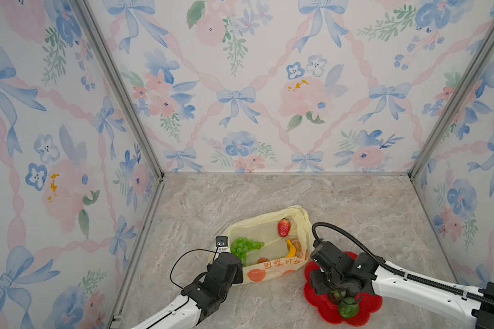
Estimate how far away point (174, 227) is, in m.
1.05
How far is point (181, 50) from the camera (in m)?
0.86
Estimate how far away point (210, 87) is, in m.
0.95
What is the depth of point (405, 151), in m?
1.18
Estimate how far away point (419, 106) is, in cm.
100.9
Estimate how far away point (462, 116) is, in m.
0.95
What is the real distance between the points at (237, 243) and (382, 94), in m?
0.76
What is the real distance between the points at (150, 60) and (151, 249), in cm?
65.7
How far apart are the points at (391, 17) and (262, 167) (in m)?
0.72
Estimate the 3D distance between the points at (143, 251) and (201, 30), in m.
0.78
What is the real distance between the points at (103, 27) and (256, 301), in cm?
96.7
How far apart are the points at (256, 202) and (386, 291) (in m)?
0.68
